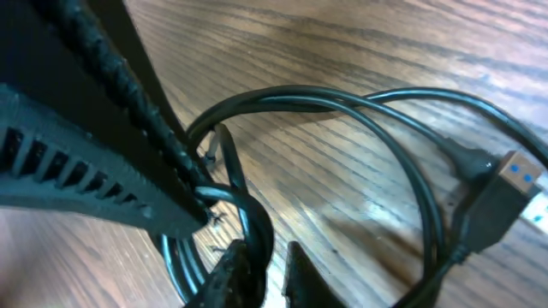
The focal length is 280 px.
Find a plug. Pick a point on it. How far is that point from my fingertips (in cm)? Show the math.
Where the fingertips would meet: pixel (271, 254), depth ≈ 9.5 cm
Plug: pixel (488, 212), depth ≈ 10.0 cm
Ahead = object depth − fingertip depth = 10.0 − 9.5 = 0.5 cm
Right of the fingertips ≈ 7.9 cm
Down from the fingertips ≈ -1.3 cm
Distance = √(ahead² + right² + down²) = √(0.5² + 7.9² + (-1.3)²) = 8.0 cm
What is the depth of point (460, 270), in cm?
11.9
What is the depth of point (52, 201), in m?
0.073
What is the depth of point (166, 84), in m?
0.231
